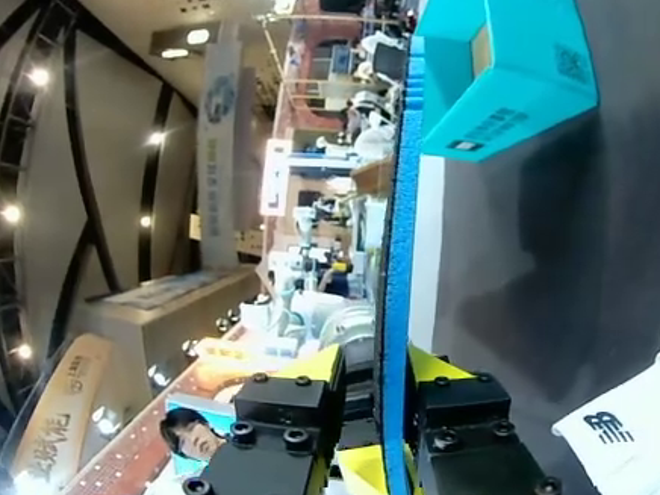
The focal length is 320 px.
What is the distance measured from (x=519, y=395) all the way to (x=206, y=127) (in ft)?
23.941

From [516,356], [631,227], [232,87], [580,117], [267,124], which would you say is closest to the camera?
[631,227]

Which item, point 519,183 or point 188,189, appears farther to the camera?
point 188,189

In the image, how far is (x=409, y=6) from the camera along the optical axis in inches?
162.95

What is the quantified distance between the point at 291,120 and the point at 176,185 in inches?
130.01

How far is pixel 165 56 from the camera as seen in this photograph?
214.49 inches

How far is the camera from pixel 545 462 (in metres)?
0.269

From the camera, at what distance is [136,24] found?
4703 mm

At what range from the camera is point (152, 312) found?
508.9 centimetres

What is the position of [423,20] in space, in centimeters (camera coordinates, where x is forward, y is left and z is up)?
(50.2, -17.3, 45.8)

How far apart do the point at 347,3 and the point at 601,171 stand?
631.2 centimetres

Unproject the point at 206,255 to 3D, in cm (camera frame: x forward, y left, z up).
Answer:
(746.3, 305.5, -21.1)

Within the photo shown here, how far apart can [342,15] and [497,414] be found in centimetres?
655.0

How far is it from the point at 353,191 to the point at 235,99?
565.1 centimetres

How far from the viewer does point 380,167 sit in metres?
1.391

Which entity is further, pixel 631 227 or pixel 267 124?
pixel 267 124

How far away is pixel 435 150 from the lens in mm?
535

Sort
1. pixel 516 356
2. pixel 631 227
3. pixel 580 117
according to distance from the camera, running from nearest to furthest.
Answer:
pixel 631 227 < pixel 580 117 < pixel 516 356

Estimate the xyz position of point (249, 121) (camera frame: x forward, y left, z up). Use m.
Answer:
(6.379, 1.816, 2.672)

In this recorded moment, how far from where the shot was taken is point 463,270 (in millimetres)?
647

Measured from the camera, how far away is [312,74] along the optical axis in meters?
5.830

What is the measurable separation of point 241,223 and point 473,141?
7.183 metres

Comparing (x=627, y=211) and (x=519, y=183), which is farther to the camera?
(x=519, y=183)
